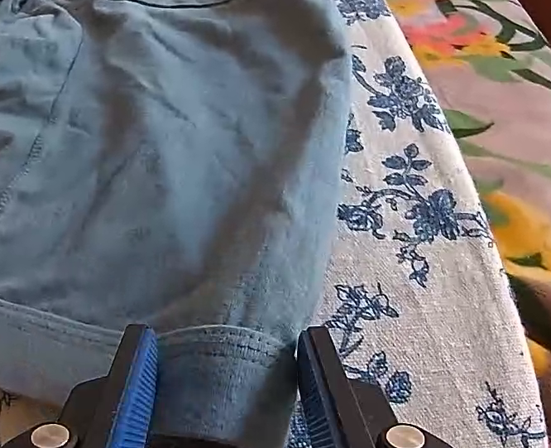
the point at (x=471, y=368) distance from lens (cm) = 14
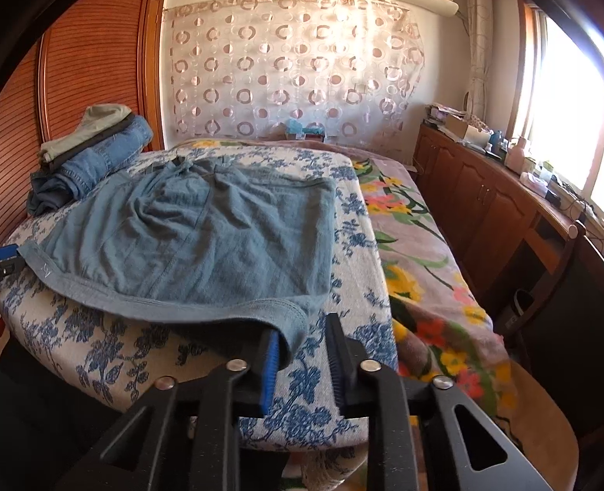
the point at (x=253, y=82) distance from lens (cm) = 177
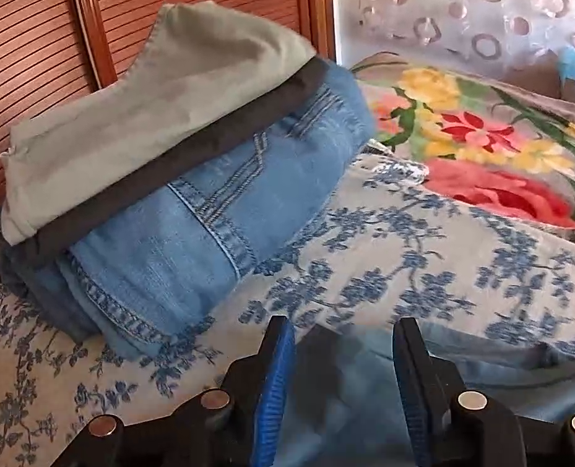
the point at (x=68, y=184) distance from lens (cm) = 17
